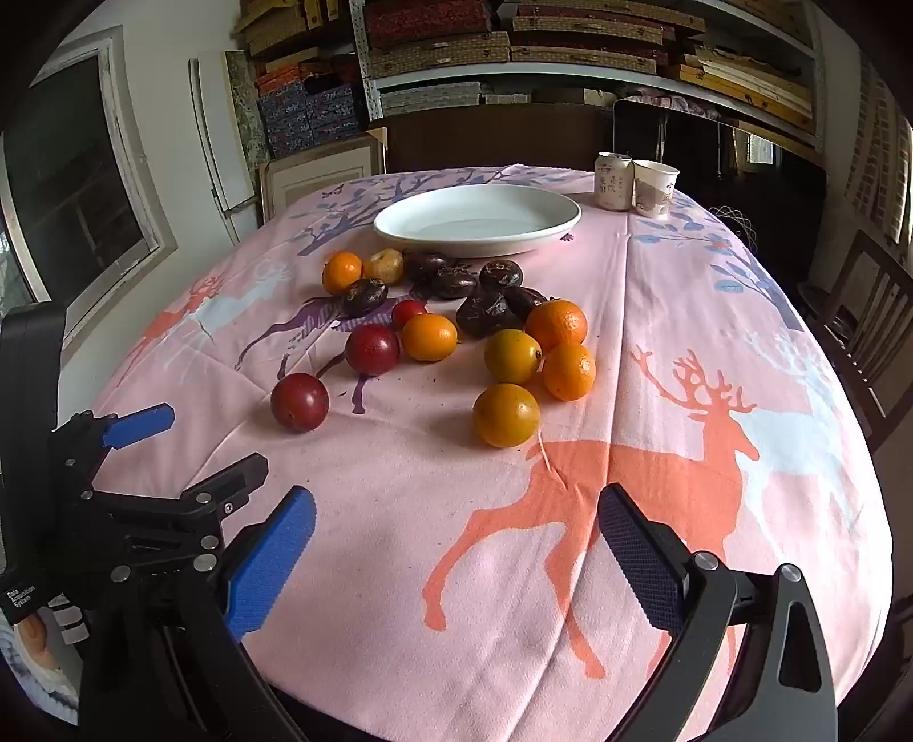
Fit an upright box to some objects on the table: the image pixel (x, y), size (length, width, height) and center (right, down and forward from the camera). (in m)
- orange fruit: [505, 415], [0.035, 0.026, 0.030], [0.028, 0.029, 0.193] m
- orange fruit: [569, 370], [0.032, 0.025, 0.031], [0.070, 0.004, 0.214] m

